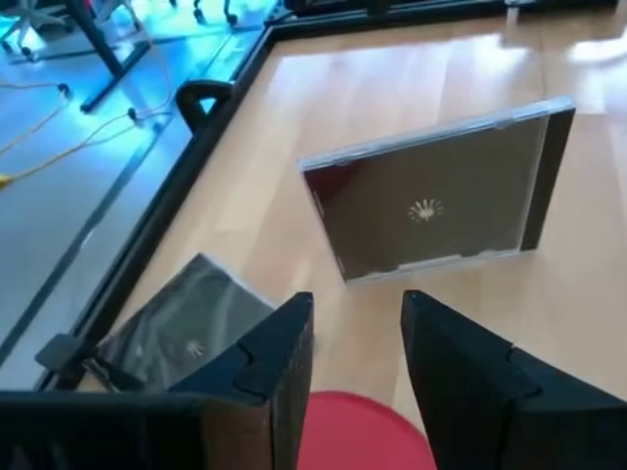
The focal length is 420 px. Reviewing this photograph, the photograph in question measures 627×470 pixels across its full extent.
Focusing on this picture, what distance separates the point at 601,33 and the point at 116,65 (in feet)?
9.931

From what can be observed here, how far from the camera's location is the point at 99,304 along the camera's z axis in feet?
1.180

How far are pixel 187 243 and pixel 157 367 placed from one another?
0.413 ft

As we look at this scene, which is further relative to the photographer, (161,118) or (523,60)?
(161,118)

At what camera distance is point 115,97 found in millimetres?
2689

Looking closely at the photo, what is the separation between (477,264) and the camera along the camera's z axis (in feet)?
1.041

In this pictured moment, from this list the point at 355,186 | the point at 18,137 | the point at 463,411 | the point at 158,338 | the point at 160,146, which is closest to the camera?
the point at 463,411

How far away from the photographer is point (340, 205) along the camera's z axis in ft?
0.853

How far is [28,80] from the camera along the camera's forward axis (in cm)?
322.3

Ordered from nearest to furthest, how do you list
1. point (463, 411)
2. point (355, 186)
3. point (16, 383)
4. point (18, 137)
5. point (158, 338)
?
point (463, 411) < point (355, 186) < point (158, 338) < point (16, 383) < point (18, 137)

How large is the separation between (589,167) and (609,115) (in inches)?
2.79

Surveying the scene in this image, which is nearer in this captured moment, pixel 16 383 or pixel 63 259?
pixel 16 383

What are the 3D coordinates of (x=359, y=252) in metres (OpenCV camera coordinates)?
(0.033, 0.013, 0.302)

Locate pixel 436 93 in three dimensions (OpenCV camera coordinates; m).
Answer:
(0.132, -0.152, 0.456)

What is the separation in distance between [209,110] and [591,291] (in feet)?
1.450

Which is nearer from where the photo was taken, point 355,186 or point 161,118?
point 355,186

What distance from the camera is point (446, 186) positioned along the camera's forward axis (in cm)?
25.4

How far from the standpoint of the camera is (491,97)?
0.432 m

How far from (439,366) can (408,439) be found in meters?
0.181

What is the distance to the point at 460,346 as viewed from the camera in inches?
2.87

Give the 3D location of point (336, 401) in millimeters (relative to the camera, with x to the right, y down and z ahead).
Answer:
(14, 102, 257)

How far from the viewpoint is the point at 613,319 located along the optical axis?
0.882 feet

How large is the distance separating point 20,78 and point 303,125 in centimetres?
379.0
